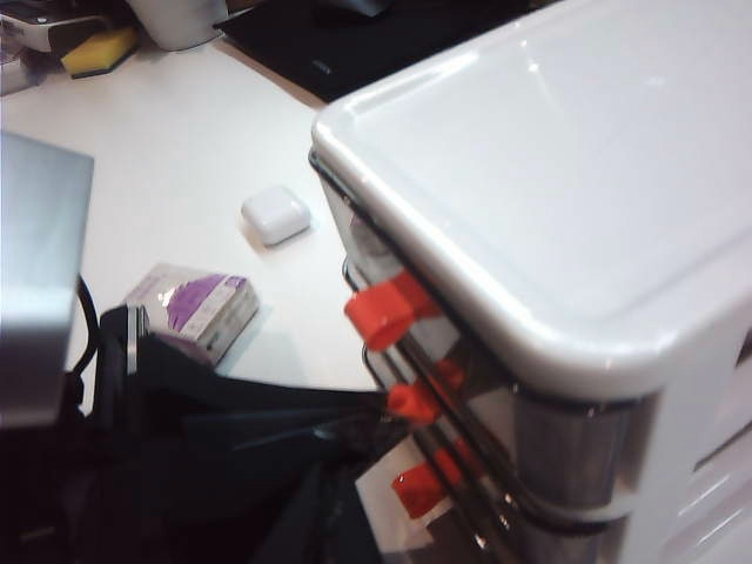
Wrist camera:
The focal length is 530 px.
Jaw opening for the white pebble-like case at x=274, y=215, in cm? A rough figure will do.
about 4 cm

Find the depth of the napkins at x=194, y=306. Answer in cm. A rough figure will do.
about 32 cm

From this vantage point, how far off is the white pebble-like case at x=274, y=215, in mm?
about 389 mm

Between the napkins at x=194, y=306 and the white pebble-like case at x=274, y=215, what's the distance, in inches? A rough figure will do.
about 4 in

